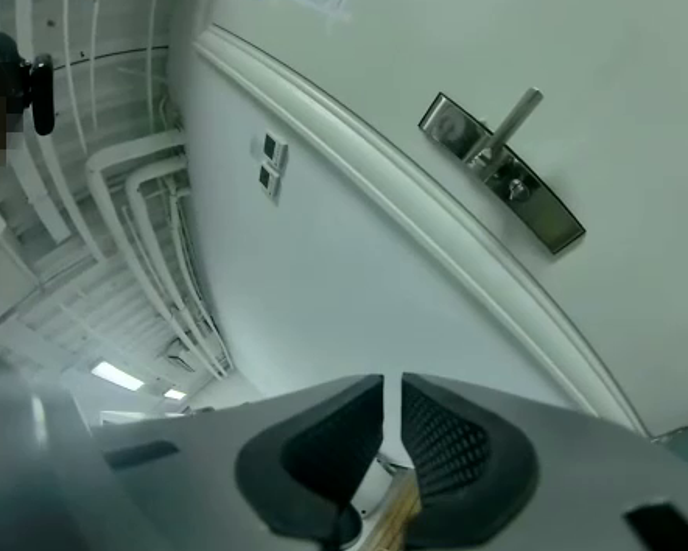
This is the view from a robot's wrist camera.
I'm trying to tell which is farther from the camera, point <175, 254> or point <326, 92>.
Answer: point <175, 254>
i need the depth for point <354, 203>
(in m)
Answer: 0.555
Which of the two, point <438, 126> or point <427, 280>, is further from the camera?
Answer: point <427, 280>
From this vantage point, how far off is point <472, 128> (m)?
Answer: 0.295
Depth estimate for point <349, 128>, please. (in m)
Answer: 0.454
